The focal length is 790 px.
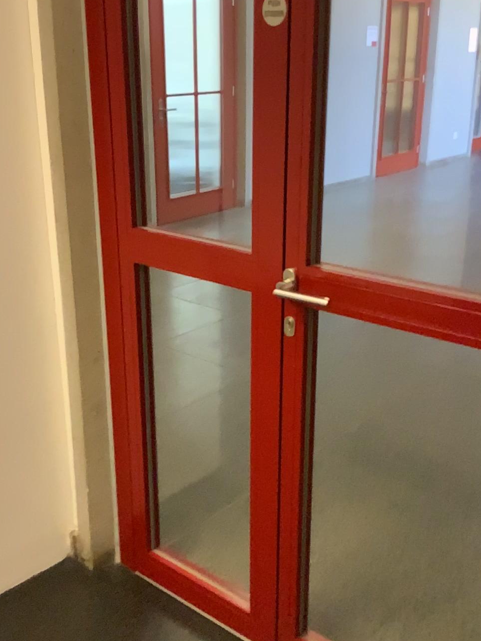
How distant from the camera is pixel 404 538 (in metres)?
2.62

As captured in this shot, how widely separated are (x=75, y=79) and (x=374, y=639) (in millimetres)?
1692

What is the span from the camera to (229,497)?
2.84 meters

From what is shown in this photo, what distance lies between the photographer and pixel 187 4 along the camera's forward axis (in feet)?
7.88

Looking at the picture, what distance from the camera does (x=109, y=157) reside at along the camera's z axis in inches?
79.2

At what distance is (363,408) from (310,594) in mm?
1372

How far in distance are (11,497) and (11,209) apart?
2.75ft

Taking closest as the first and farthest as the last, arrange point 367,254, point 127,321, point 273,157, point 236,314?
1. point 273,157
2. point 127,321
3. point 236,314
4. point 367,254

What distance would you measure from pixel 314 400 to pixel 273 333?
195 centimetres

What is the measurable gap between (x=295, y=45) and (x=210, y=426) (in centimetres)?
189

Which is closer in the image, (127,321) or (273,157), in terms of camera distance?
(273,157)

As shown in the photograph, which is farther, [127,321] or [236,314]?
[236,314]

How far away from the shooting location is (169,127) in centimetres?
248

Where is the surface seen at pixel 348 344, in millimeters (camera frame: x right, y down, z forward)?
(590, 132, 4320)

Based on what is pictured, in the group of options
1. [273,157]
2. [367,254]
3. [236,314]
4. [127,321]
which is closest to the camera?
[273,157]

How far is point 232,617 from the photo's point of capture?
85.1 inches

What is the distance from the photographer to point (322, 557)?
2543 millimetres

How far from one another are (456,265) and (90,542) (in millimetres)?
2848

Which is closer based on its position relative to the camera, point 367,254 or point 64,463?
point 64,463

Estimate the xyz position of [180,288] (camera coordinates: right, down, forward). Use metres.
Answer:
(-0.21, -0.11, 2.70)

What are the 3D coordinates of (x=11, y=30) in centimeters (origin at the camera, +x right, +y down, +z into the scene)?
(-57, -72, 198)

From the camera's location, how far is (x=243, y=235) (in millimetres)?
1819

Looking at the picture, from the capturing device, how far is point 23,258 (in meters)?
2.16
